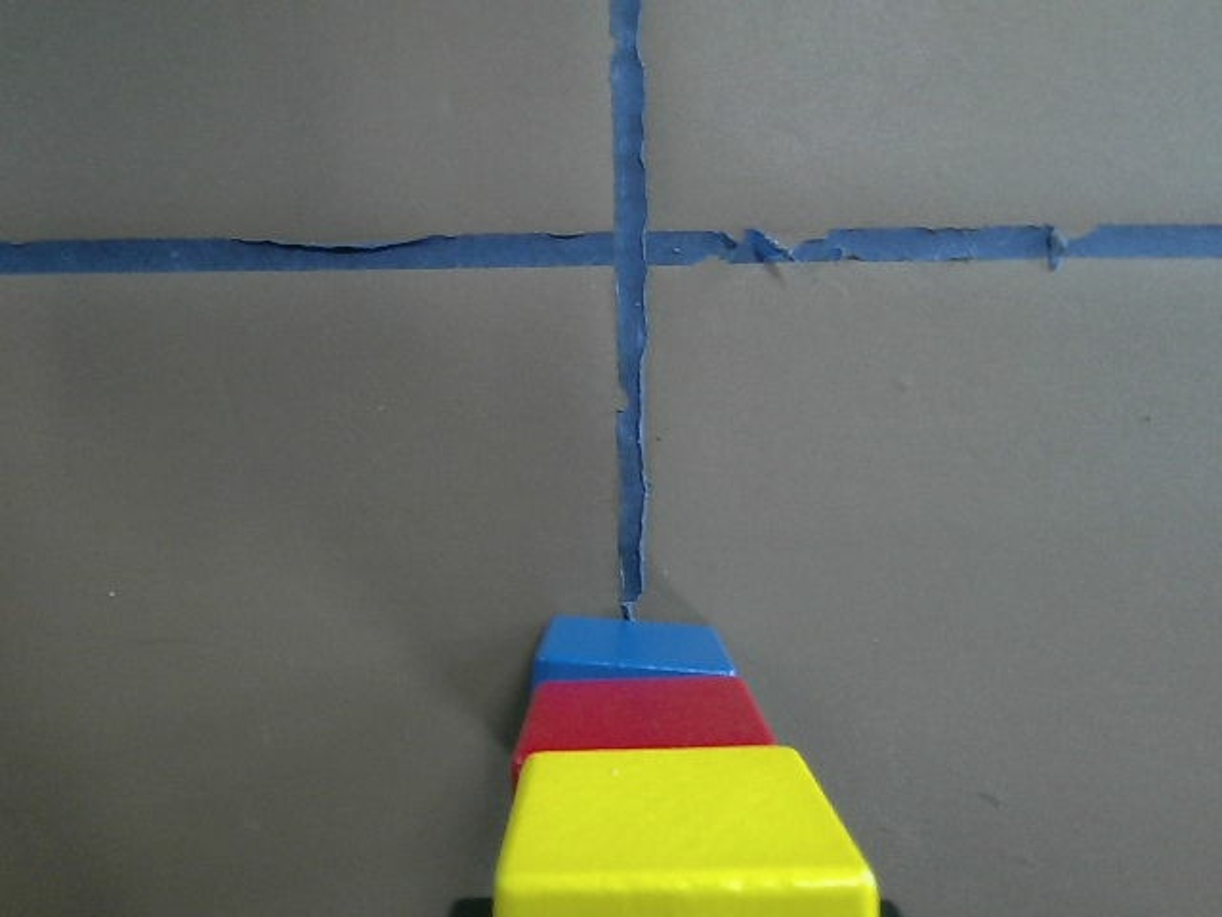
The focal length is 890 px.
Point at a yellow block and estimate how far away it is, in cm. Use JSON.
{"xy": [659, 831], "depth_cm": 13.8}
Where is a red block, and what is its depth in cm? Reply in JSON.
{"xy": [694, 711], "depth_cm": 19.3}
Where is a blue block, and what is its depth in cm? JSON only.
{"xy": [583, 648], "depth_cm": 23.0}
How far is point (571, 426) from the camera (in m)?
0.266
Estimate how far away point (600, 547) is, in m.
0.267
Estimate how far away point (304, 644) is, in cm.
26.7
